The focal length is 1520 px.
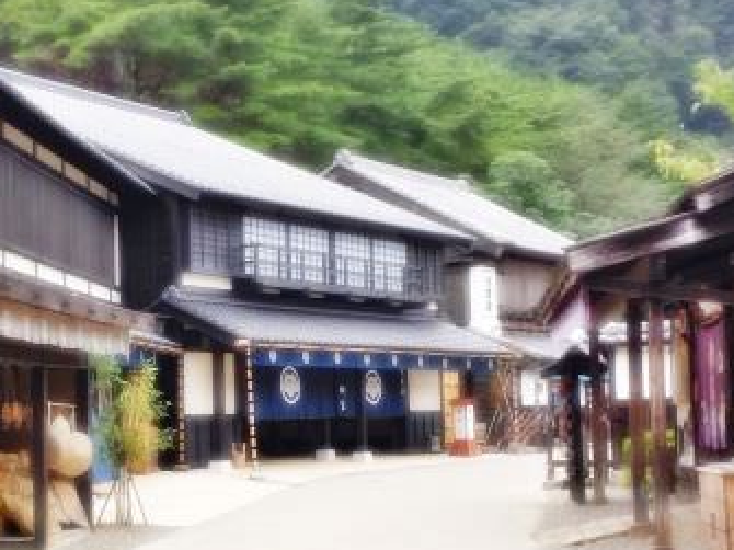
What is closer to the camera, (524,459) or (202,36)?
(524,459)

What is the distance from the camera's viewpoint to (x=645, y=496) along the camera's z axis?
17738mm

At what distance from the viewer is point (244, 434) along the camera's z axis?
32.7 meters

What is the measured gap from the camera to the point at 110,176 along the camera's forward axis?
26693mm

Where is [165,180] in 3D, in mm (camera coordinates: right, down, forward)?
(-4064, -1896, 30974)

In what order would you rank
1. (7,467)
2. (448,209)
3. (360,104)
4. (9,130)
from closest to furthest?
(7,467), (9,130), (448,209), (360,104)

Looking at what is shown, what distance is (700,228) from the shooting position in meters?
13.5

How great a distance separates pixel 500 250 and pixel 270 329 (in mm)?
14014

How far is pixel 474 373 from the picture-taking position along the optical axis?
1651 inches

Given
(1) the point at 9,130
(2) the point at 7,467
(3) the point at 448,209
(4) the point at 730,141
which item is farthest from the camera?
(4) the point at 730,141

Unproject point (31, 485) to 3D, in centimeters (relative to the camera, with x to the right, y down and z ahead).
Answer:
(-374, 235, 1704)

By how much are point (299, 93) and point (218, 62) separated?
319 centimetres

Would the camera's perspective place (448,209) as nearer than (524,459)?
No

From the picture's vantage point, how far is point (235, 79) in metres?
49.3

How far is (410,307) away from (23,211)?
20211 mm

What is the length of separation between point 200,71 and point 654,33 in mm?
33828

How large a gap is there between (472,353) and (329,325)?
4334 mm

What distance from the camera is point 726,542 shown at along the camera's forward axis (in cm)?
1087

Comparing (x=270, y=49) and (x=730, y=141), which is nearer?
(x=270, y=49)

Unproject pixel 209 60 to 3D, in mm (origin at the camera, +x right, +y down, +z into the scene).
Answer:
(-4999, -6810, 48831)

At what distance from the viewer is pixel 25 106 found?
19.6 m

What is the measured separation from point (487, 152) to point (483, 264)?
16373 mm

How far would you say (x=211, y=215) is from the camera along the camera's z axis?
33031mm
